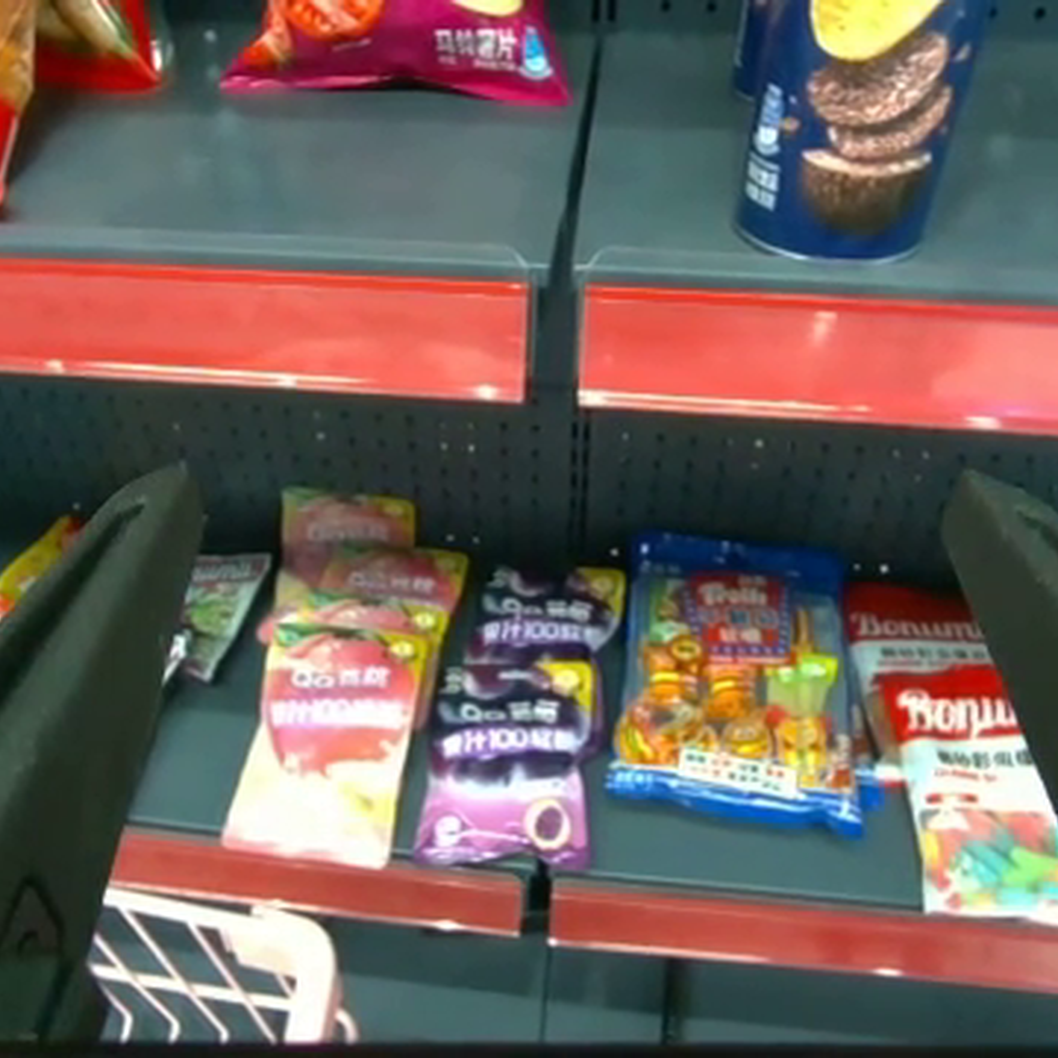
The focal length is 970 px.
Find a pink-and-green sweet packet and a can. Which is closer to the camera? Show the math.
Pink-and-green sweet packet: pixel (471, 45), depth ≈ 43.9 cm
Can: pixel (865, 89), depth ≈ 29.1 cm
Compare the depths: 29.1 < 43.9
Answer: can
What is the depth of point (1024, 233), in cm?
34.2
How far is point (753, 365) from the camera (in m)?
0.320
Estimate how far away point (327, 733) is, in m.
0.638
